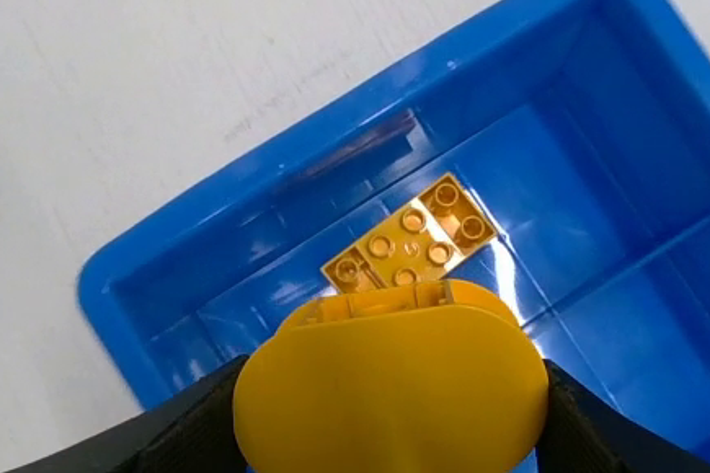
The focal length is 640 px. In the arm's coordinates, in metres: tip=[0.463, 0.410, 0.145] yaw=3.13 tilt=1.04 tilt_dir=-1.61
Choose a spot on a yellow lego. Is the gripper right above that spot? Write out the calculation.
Yellow lego: at (389, 431)
Going straight down, the gripper lands at: (394, 374)
Offset right in the image ≈ -0.001 m
Offset up in the image ≈ -0.012 m
Image right, in the arm's axes = (cos(yaw), sin(yaw)) = (cos(3.13), sin(3.13)) = (-1.000, 0.012)
Image up, in the arm's axes = (-sin(yaw), cos(yaw)) = (-0.012, -1.000)
Move = offset right × image right + offset up × image up = -0.001 × (-1.000, 0.012) + (-0.012) × (-0.012, -1.000) = (0.001, 0.012) m
Goal = tip + move = (0.463, 0.410) + (0.001, 0.012) = (0.464, 0.422) m
Distance to move = √(0.001² + 0.012²) = 0.012 m
Lined up (within 0.02 m)? 0.012 < 0.02, so yes
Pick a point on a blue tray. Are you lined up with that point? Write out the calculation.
Blue tray: at (119, 312)
Going straight down, the gripper lands at: (394, 374)
Offset right in the image ≈ -0.077 m
Offset up in the image ≈ 0.017 m
Image right, in the arm's axes = (cos(yaw), sin(yaw)) = (cos(3.13), sin(3.13)) = (-1.000, 0.012)
Image up, in the arm's axes = (-sin(yaw), cos(yaw)) = (-0.012, -1.000)
Move = offset right × image right + offset up × image up = -0.077 × (-1.000, 0.012) + 0.017 × (-0.012, -1.000) = (0.077, -0.018) m
Goal = tip + move = (0.463, 0.410) + (0.077, -0.018) = (0.540, 0.392) m
Distance to move = √(0.077² + (-0.018)²) = 0.079 m
Lined up (within 0.02 m)? 0.079 ≥ 0.02, so no
